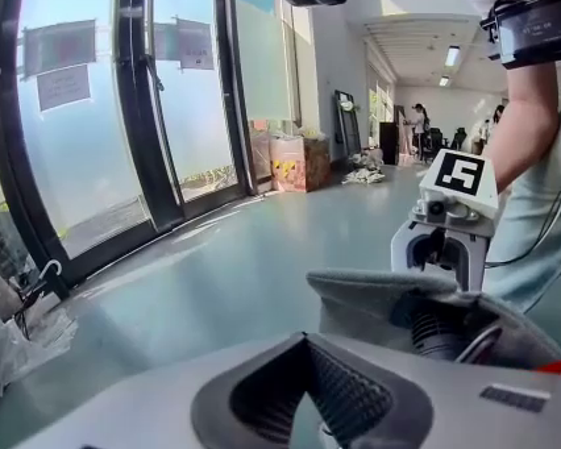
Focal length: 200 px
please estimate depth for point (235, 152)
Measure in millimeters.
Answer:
1460 mm
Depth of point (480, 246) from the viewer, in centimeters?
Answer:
15.3 cm
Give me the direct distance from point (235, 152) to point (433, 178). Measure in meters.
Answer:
1.447 m
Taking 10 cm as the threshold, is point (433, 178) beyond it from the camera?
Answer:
yes
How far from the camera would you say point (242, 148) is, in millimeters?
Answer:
1464 mm
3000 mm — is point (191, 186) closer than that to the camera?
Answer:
yes
